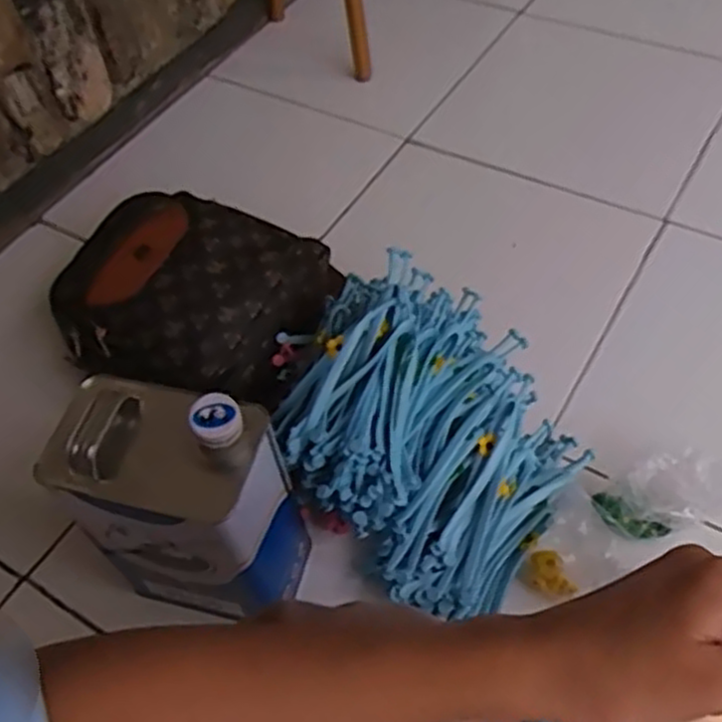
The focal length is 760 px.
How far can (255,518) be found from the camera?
59.1cm

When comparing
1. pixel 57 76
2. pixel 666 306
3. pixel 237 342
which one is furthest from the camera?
pixel 57 76

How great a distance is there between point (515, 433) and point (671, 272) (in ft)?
1.182

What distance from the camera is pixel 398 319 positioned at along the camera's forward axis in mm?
711

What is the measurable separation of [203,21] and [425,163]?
0.438m

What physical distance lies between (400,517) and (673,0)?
1.071 metres

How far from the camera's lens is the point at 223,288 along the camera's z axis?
0.790 meters

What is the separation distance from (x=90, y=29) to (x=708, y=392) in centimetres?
92.1

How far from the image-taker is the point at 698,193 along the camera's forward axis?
1191mm

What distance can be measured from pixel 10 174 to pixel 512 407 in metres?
0.750

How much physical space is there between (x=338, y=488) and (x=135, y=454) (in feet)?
0.621

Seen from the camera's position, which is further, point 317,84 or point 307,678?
point 317,84

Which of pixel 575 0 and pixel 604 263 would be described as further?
pixel 575 0

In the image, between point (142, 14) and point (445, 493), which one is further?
point (142, 14)

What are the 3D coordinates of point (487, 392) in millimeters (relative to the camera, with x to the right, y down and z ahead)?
(123, 30, 741)

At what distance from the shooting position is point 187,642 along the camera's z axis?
1.015 ft

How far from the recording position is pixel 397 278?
2.363 feet

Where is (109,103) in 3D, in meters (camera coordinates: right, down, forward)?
(-0.365, -0.374, 1.111)

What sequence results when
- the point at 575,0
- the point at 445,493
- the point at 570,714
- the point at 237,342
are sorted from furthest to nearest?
the point at 575,0 → the point at 237,342 → the point at 445,493 → the point at 570,714

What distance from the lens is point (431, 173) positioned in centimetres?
108.2

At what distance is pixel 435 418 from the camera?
0.737 meters

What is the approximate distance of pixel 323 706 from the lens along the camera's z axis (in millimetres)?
287

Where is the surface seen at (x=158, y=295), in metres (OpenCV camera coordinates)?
(-0.206, -0.066, 0.778)
